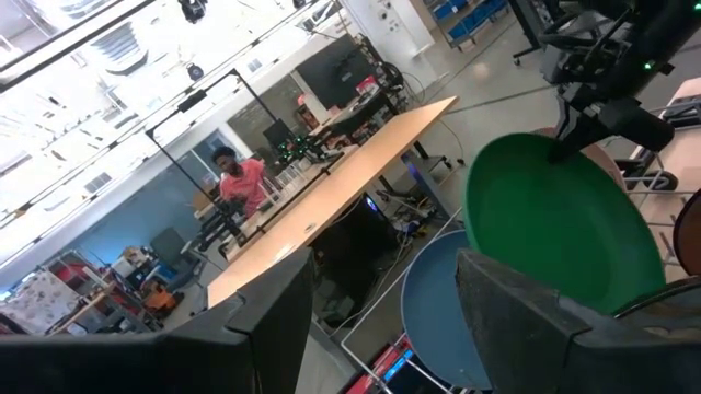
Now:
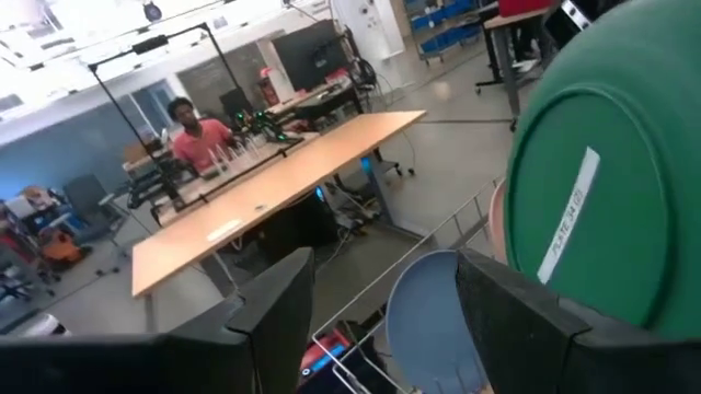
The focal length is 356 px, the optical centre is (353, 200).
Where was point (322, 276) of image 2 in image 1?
[388, 284]
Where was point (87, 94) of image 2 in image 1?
[157, 158]
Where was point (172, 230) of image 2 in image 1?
[238, 263]
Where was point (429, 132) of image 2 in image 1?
[473, 118]
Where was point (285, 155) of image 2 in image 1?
[328, 173]
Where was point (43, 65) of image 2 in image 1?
[117, 142]
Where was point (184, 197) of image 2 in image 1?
[245, 232]
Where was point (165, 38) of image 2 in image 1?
[204, 92]
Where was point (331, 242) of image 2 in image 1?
[392, 249]
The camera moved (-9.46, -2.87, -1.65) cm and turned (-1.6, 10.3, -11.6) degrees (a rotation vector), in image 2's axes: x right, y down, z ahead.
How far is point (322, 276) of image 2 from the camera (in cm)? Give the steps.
In image 1: (388, 284)
Lens distortion: small
With the camera's turn undone = (388, 284) rotated by (1.6, -10.3, 11.6) degrees = (308, 273)
Parallax in x = 308 − 322 = -14 px
Pixels from centre = 308 − 353 = -45 px
Depth = (focal length × move right − pixels from centre × move ahead) / parallax = (356 × (-9.46) − (-45) × (-1.65)) / (-14) = (-3367.76 − 74.25) / (-14) = -3442.01 / (-14) = 245.9 cm
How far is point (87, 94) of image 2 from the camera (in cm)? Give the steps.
In image 1: (157, 158)
Lens distortion: small
With the camera's turn undone = (157, 158) rotated by (1.6, -10.3, 11.6) degrees = (78, 91)
Parallax in x = 78 − 87 = -9 px, too small to triangulate
Estimated depth ≈ 379.0 cm
